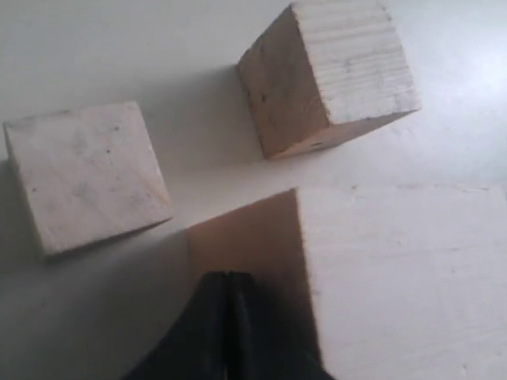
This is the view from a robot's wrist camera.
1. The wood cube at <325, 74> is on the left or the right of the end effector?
Right
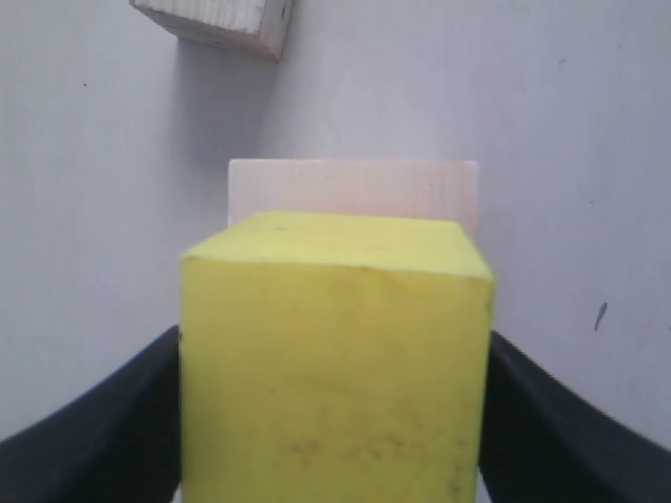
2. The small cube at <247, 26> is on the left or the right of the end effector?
Left
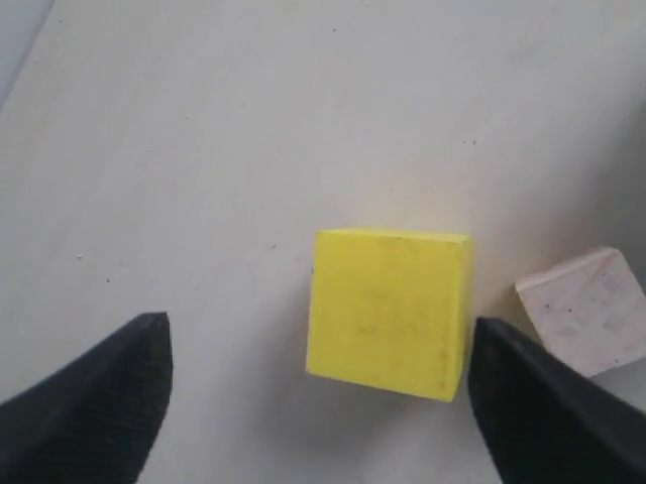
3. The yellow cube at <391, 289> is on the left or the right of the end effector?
Right
